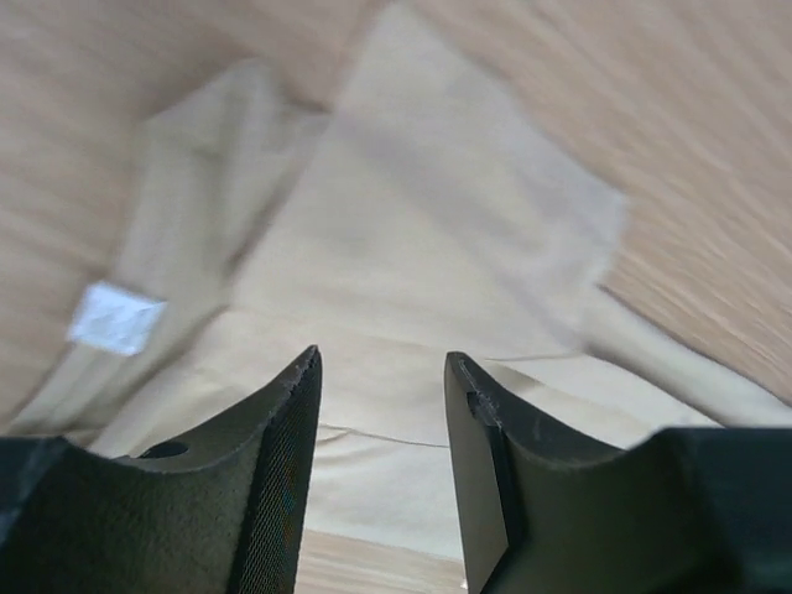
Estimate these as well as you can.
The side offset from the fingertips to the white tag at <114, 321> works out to 13.2 centimeters left.
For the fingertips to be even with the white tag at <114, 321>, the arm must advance 6.0 centimeters.
